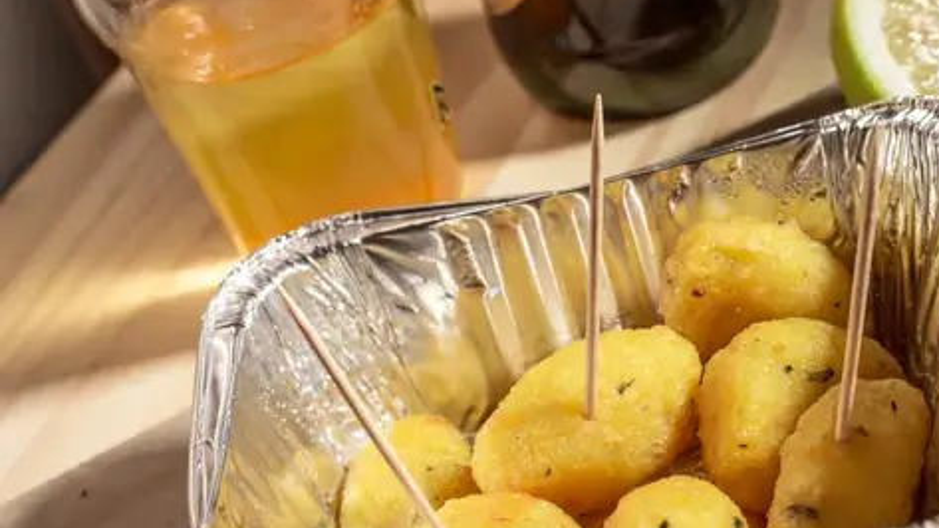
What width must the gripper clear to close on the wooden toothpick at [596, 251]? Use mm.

2 mm

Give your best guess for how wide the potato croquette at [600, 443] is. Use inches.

1.1 in

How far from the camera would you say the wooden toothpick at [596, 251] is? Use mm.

341 mm

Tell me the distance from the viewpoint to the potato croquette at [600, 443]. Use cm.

34.8 cm

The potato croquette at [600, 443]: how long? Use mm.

43 mm

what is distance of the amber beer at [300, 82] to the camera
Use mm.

389 mm

